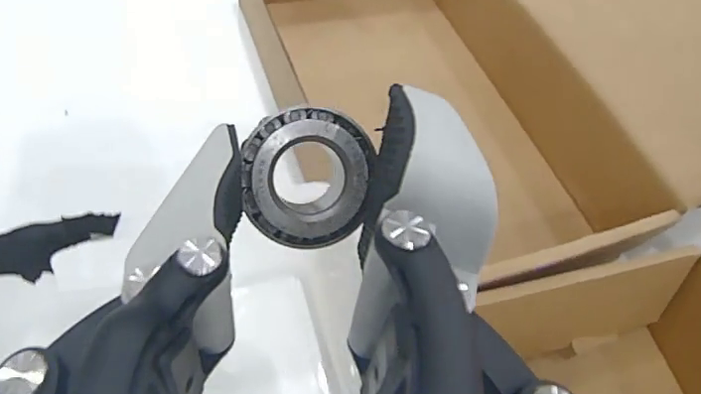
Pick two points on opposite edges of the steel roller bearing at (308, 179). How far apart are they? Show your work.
True size ≈ 3.5 cm
Endpoints: (308, 107), (308, 247)
Size in the image = 247 − 107 = 140 px
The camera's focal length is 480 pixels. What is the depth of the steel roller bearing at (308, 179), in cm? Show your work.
Distance = focal length × true size ÷ size in the image = 480 × 3.5 ÷ 140 = 12.0 cm
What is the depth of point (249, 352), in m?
0.276
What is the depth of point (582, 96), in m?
0.347
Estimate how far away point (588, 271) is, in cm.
25.4
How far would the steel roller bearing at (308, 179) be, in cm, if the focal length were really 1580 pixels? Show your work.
Distance = focal length × true size ÷ size in the image = 1580 × 3.5 ÷ 140 = 39.5 cm
